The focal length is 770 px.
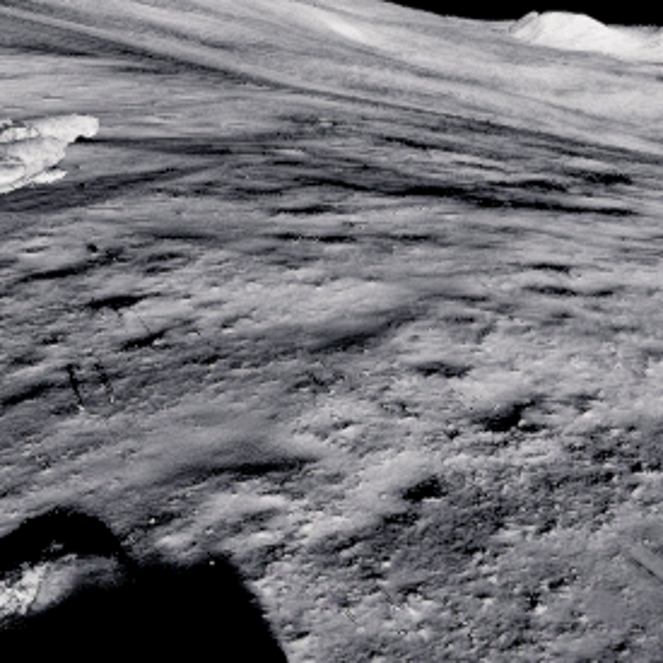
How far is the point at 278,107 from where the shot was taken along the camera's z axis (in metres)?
21.5

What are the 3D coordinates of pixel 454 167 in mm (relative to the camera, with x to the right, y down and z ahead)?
(2878, -3620, 17699)

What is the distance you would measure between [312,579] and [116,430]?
2.78 metres

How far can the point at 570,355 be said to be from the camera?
27.0 ft

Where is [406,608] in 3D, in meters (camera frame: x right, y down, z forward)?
(0.49, 1.81, 4.85)

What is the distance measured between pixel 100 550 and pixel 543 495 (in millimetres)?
3293

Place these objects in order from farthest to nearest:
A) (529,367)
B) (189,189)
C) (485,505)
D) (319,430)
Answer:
(189,189) > (529,367) > (319,430) > (485,505)

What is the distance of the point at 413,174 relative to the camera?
16.5 m

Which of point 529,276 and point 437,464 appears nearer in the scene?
point 437,464

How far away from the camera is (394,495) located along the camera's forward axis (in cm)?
605

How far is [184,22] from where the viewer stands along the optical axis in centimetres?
8685

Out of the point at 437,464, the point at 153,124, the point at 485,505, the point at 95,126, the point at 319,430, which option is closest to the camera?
the point at 485,505

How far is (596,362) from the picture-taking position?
26.6 feet

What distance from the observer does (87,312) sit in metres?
9.69

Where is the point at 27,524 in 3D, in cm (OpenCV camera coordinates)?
(-215, 144, 604)

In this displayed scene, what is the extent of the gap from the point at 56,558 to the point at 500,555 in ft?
9.82

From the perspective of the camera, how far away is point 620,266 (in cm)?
1159

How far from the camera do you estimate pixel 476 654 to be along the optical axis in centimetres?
441

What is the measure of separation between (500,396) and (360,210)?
21.2ft

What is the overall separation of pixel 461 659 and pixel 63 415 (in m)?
4.66

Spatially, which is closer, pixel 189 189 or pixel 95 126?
pixel 189 189

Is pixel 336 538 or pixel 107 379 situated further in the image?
pixel 107 379

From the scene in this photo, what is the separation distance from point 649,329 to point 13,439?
6.98 metres
